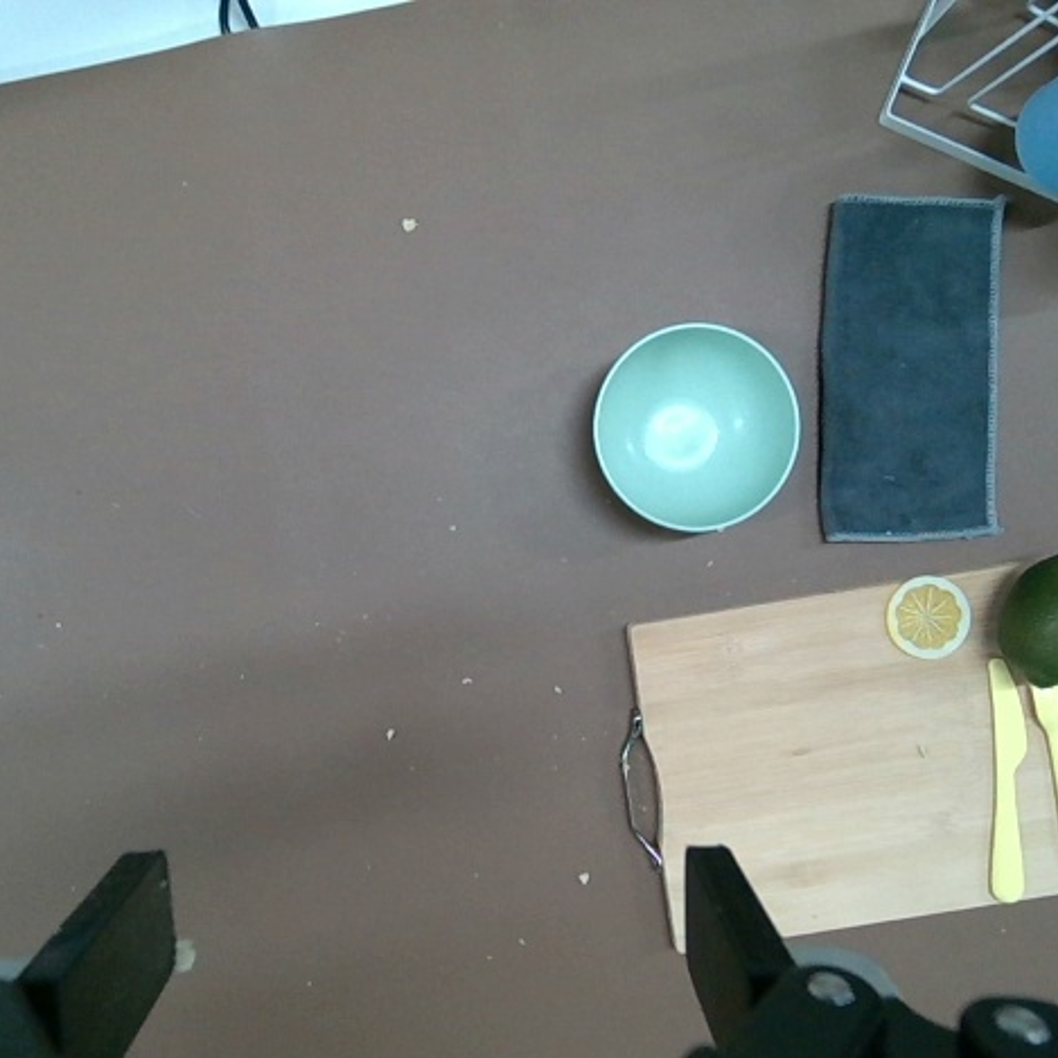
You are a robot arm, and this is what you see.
need width of the green bowl
No need to be exact. Tell me briefly.

13 cm, roughly.

Range to the green bowl? No need to be exact. Tell me briefly.

60 cm.

